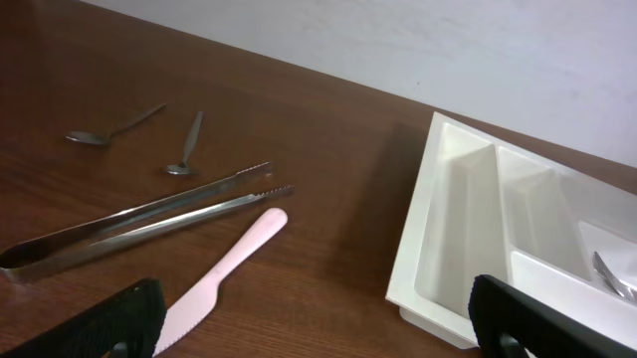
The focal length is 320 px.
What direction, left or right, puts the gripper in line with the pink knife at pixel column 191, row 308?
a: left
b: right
a
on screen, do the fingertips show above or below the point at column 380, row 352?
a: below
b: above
b
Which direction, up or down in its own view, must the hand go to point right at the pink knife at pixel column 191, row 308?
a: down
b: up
a
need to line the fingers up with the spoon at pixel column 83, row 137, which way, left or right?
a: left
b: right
a
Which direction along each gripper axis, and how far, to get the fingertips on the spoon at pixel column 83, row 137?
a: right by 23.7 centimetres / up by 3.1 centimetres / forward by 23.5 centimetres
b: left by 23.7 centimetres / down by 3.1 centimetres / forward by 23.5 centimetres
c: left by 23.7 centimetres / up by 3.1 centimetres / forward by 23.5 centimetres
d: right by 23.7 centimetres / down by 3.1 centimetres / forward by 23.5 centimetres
b
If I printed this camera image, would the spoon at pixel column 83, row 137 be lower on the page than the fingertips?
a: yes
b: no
b
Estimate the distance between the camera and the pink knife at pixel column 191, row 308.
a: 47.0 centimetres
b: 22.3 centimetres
b
